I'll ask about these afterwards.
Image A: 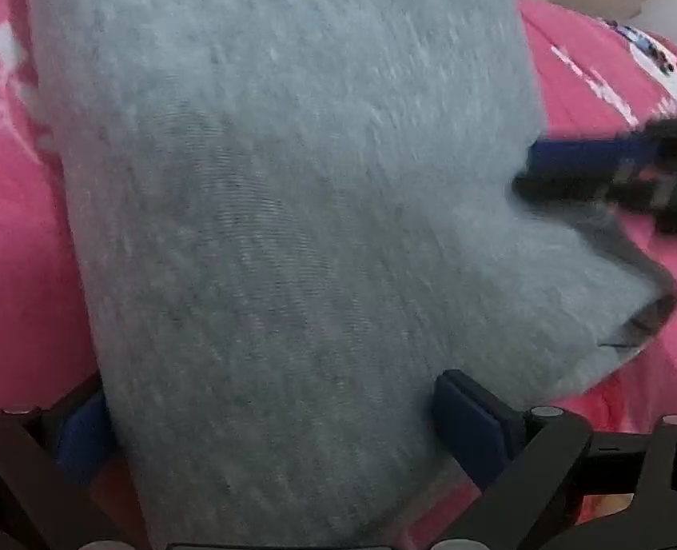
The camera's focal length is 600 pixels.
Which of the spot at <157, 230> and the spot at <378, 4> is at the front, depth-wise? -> spot at <157, 230>
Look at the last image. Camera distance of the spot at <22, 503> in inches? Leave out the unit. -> 2.7
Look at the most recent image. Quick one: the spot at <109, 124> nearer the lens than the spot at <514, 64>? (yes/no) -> yes
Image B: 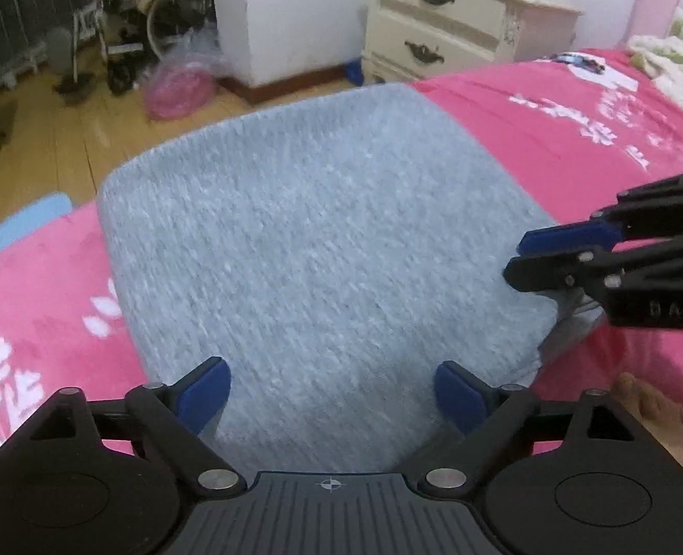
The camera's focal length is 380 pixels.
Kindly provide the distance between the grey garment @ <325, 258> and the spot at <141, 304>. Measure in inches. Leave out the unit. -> 3.4
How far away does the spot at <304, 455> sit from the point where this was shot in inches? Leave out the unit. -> 5.1
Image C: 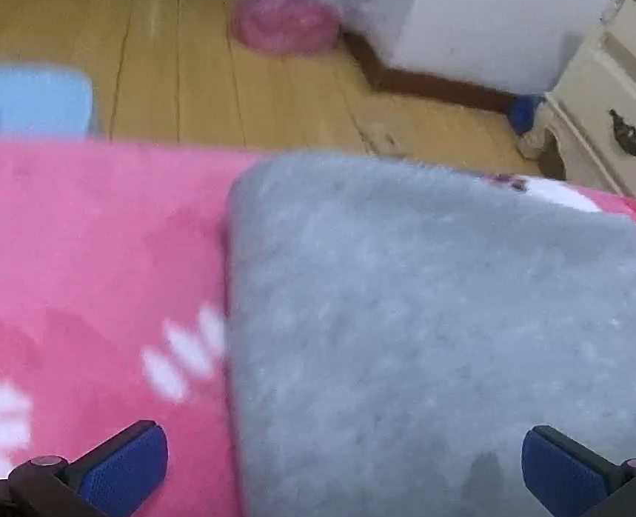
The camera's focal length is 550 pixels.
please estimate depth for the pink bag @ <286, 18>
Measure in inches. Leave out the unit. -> 49.1
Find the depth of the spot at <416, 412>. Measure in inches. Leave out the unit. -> 6.2
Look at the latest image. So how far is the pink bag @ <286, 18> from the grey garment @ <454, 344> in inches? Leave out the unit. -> 48.6
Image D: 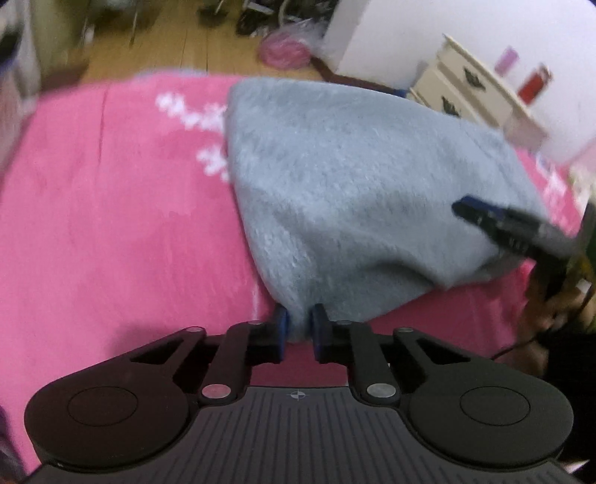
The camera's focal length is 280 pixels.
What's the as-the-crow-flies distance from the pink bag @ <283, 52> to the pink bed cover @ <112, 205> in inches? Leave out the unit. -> 52.0
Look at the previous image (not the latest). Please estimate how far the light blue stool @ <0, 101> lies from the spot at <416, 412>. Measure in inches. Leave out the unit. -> 24.4
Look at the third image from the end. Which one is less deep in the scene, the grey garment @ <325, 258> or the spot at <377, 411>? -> spot at <377, 411>
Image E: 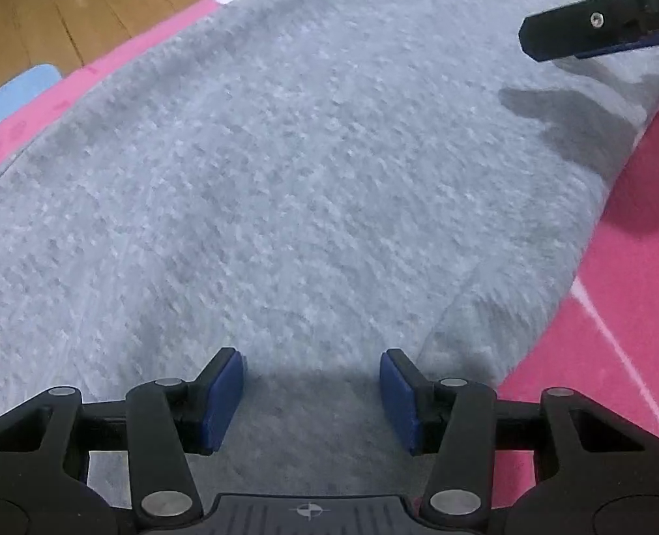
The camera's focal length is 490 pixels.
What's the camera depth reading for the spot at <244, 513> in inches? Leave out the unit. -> 2.4
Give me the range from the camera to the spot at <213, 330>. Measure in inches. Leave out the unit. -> 6.2
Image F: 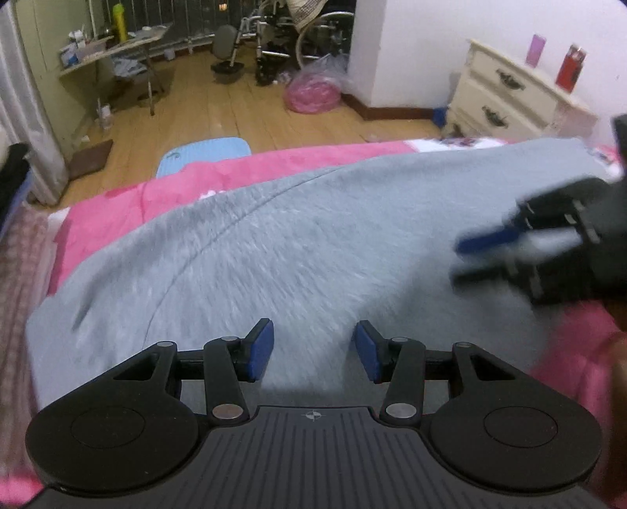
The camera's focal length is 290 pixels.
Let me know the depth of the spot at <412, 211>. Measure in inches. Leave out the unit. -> 8.7
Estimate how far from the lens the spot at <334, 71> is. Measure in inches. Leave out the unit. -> 50.2
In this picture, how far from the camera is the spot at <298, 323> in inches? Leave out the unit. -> 6.0
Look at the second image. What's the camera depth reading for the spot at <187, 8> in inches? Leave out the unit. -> 46.1
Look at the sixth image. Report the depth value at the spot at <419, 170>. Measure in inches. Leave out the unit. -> 10.0
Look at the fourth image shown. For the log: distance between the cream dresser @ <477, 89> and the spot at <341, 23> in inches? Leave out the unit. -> 27.8
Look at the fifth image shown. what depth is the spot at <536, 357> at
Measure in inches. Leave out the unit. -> 6.9
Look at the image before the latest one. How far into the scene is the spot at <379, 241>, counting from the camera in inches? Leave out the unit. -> 6.7
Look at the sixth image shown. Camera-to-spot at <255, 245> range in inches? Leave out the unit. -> 7.2
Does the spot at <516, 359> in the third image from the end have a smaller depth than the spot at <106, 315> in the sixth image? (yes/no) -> no
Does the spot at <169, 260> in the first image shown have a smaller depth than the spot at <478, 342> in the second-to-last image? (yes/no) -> yes
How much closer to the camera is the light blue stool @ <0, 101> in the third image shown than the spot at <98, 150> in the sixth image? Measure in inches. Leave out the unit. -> 20.5
